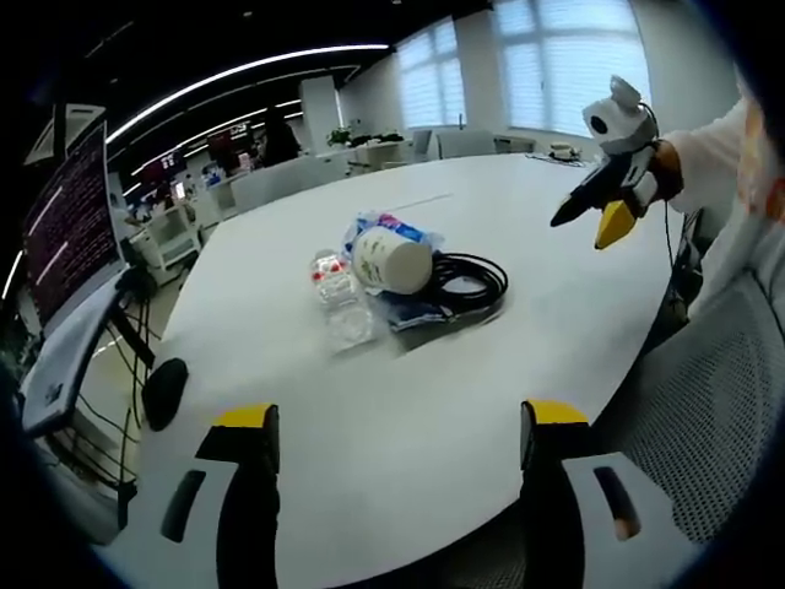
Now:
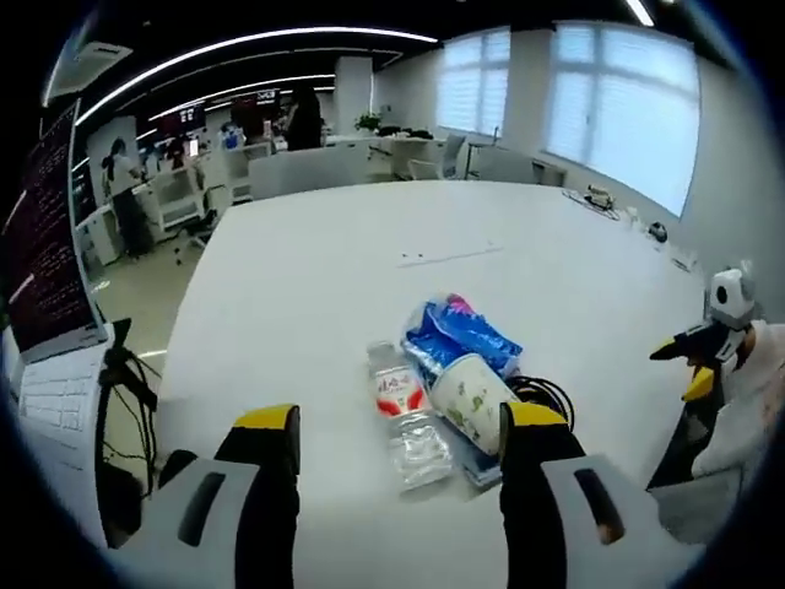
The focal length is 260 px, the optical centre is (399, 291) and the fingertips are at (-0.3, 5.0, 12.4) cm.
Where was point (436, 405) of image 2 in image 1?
[356, 271]
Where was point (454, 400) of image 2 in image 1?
[362, 254]
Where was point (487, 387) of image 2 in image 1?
[383, 235]
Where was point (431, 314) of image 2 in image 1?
[362, 226]
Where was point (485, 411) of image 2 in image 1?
[380, 248]
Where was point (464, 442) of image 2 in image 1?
[387, 303]
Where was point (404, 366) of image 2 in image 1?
[334, 254]
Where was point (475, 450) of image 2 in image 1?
[398, 306]
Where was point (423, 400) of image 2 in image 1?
[345, 267]
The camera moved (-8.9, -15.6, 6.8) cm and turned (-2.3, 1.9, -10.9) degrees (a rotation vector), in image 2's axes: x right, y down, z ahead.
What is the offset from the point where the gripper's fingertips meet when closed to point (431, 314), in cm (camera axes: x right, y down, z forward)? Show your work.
In image 1: (362, 226)
Lens distortion: small
With the camera's turn undone = (362, 226) rotated by (2.3, -1.9, 10.9) degrees = (367, 208)
Disparity in y = 208 − 314 = -106 px
Pixels from centre = 208 − 291 = -83 px
Depth = (focal length × move down − pixels from centre × move ahead) / disparity = (260 × (-15.6) − (-83) × 6.8) / (-106) = (-4056 − (-564.4)) / (-106) = -3491.6 / (-106) = 32.9 cm
Right of the camera = (x − centre x) × depth / focal length = (431 − 399) × 32.9 / 260 = 4.0 cm
Down from the camera = (y − centre y) × depth / focal length = (314 − 291) × 32.9 / 260 = 2.9 cm
Offset = (right, down, depth) − fingertips = (4.0, 2.9, 32.9) − (-0.3, 5.0, 12.4) = (4.3, -2.1, 20.5) cm
Between the fingers? no
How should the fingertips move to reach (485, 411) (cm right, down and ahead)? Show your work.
In image 1: (380, 248)
Lens distortion: too large to triangulate
Estimated depth ≈ 19.0 cm
Right of the camera ≈ 7.0 cm
Down from the camera ≈ 9.9 cm
Offset = (right, down, depth) − fingertips = (7.0, 9.9, 19.0) − (-0.3, 5.0, 12.4) = (7.3, 4.9, 6.6) cm
Between the fingers? no
